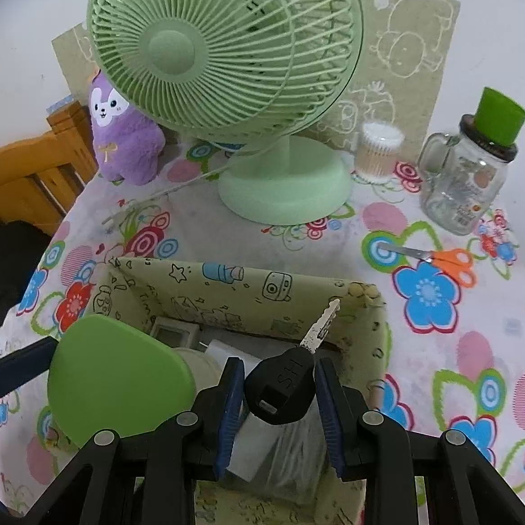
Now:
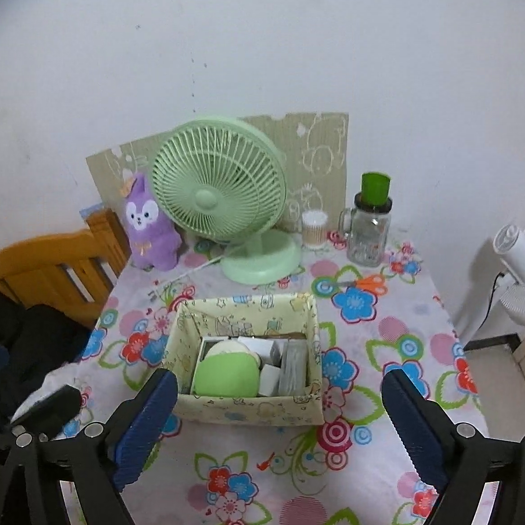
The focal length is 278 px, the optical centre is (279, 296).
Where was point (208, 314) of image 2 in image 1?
[157, 288]
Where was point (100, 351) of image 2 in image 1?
[35, 305]
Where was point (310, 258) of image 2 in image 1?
[365, 195]
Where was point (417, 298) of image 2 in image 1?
[510, 306]
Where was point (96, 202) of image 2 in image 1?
[64, 95]
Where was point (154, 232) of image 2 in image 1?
[122, 128]
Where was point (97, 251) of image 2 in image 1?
[64, 157]
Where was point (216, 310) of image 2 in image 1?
[171, 285]
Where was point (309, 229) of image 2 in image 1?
[372, 148]
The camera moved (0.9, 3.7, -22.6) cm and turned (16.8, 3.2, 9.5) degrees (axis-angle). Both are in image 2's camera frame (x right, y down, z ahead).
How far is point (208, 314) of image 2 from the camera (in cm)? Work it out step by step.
Match in image 1: (157, 288)
Lens distortion: too large to triangulate
Depth ≈ 40.4 cm
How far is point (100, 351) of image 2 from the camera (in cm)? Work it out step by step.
Match in image 1: (35, 305)
Lens distortion: too large to triangulate
Depth ≈ 46.1 cm
